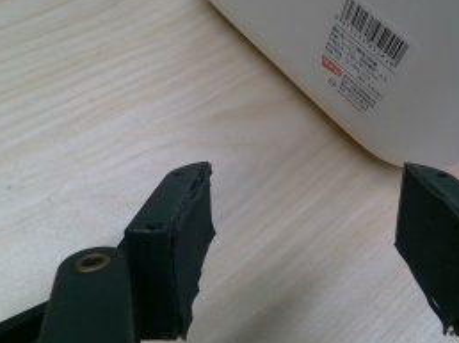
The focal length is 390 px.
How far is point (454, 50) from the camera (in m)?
0.102
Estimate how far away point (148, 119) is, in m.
0.161
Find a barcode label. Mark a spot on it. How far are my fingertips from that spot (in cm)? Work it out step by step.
Where the fingertips would meet: pixel (306, 199), depth ~ 11.4 cm
Barcode label: pixel (356, 18), depth ~ 11.8 cm
Ahead = object depth - fingertip depth = 11.8 - 11.4 = 0.4 cm
Right of the fingertips ~ 1.6 cm
Down from the fingertips ~ -5.5 cm
Straight-line distance = sqrt(ahead**2 + right**2 + down**2) = sqrt(0.4**2 + 1.6**2 + (-5.5)**2) = 5.7 cm
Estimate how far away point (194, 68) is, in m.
0.178
